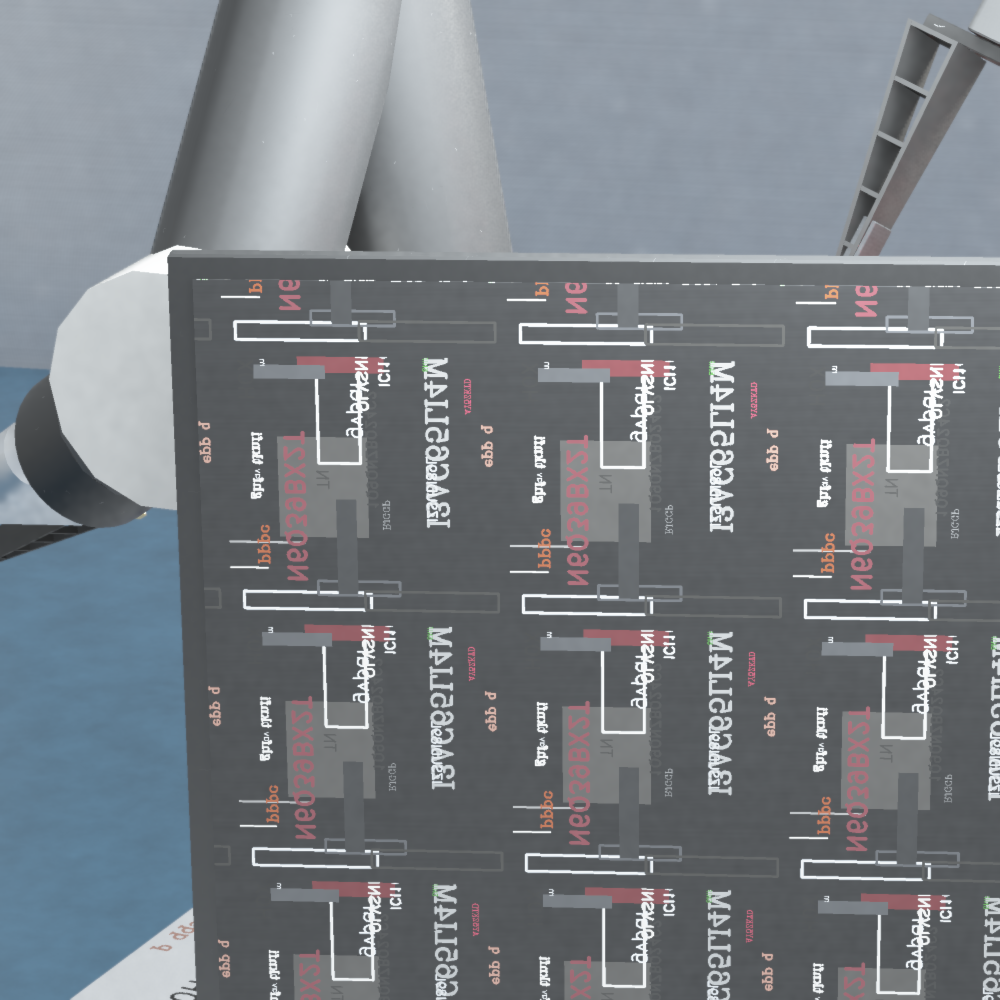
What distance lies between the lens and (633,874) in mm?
1500

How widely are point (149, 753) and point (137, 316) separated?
2597 mm

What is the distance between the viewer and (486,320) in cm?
143.6

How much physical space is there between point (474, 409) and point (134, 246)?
3.90m

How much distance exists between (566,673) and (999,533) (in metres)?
0.17

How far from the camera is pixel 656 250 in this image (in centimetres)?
513.5

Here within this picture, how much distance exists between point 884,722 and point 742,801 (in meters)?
0.06

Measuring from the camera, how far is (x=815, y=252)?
16.685ft

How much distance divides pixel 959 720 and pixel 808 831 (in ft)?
0.23

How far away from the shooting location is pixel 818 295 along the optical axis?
1.42 meters

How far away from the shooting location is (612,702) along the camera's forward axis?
1.48m

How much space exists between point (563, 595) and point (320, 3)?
25.9 centimetres

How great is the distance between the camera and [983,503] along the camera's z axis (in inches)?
56.78

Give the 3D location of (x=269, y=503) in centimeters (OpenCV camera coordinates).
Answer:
(-8.4, 0.1, 146.5)

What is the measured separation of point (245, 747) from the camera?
149.6cm

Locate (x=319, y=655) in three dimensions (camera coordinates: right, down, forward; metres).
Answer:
(-0.067, 0.058, 1.482)

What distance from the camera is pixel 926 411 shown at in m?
1.43

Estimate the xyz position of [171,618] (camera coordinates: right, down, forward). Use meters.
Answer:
(-0.366, 0.132, 4.460)
